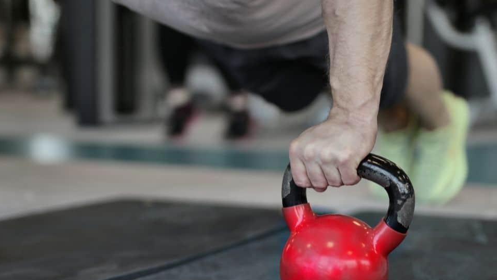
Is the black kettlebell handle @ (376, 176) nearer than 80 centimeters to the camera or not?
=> No
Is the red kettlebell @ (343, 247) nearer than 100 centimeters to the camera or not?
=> No
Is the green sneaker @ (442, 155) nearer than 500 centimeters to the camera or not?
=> Yes
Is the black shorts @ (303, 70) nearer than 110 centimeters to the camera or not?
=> No
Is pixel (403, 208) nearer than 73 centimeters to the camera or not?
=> No
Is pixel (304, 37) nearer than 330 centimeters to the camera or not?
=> Yes
